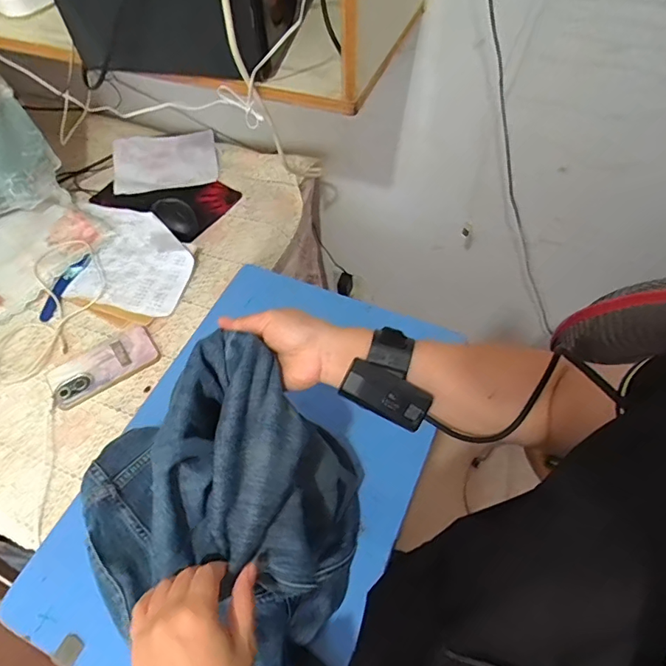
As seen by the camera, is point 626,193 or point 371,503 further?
point 626,193

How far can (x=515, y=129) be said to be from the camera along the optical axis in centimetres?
80.6

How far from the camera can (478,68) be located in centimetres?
75.8

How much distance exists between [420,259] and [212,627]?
3.089 ft

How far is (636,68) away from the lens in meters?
0.653

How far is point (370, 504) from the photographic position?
60.2 cm

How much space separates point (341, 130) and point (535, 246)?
431mm

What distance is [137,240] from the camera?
0.882 metres

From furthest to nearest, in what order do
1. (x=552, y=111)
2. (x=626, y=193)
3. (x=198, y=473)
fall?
(x=626, y=193), (x=552, y=111), (x=198, y=473)

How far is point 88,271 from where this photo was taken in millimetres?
854

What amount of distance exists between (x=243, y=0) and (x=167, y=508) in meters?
0.510

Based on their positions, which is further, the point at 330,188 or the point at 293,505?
the point at 330,188

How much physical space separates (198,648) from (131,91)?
737 millimetres

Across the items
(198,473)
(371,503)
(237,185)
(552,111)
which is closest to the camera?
(198,473)

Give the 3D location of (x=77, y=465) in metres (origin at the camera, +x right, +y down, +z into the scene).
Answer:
(-0.362, 0.188, 0.656)

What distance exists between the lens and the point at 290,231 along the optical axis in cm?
94.9

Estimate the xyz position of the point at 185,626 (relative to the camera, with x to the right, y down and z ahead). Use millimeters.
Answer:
(-93, 185, 288)

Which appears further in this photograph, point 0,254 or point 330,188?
point 330,188

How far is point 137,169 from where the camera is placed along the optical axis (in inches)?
38.78

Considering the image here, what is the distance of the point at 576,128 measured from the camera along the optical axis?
2.476ft

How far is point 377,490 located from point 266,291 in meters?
0.362

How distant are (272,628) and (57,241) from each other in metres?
0.761

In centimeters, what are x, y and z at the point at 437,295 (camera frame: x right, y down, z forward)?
(25.2, -8.8, 118.6)
